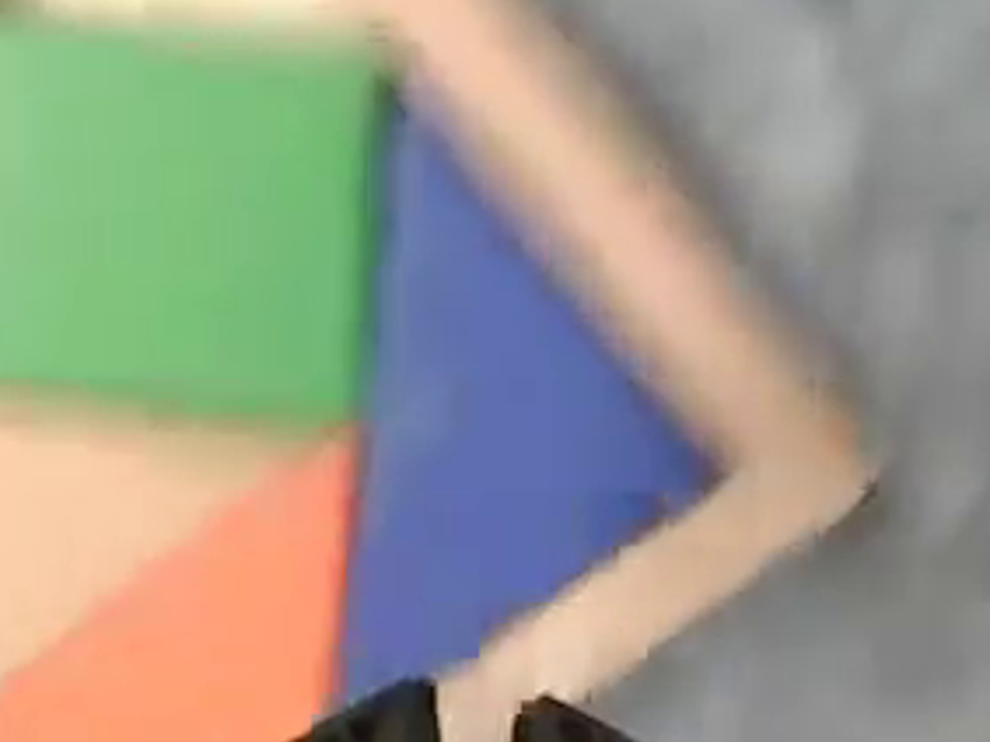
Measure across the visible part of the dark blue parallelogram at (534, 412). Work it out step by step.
Real span ≈ 3.2 cm
Edge pixels: (365, 399), (683, 424)
Span in pixels = √((683 − 365)² + (424 − 399)²) = 319 px
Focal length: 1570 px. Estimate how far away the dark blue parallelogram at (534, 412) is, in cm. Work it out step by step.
Depth = focal length × real span / span in pixels = 1570 × 3.2 / 319 = 15.7 cm
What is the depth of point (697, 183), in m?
0.152
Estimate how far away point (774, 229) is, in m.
0.154
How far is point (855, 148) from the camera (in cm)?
15.2
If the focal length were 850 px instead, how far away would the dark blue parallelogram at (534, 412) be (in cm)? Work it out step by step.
Depth = focal length × real span / span in pixels = 850 × 3.2 / 319 = 8.5 cm
